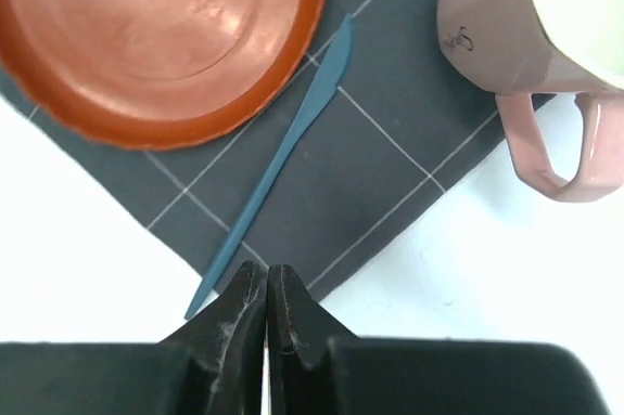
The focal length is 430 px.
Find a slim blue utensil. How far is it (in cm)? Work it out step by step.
Pixel: (323, 88)
Edge pixels: (211, 291), (352, 33)
Apparent size = √((352 - 211)² + (291 - 33)²) = 294 px
Physical size ≈ 16.1 cm
Depth = focal length · physical size / apparent size = 430 · 16.1 / 294 = 23.5 cm
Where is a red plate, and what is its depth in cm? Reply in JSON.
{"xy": [144, 53], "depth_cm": 22.3}
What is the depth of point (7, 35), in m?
0.208
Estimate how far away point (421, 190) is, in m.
0.226
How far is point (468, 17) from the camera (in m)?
0.159
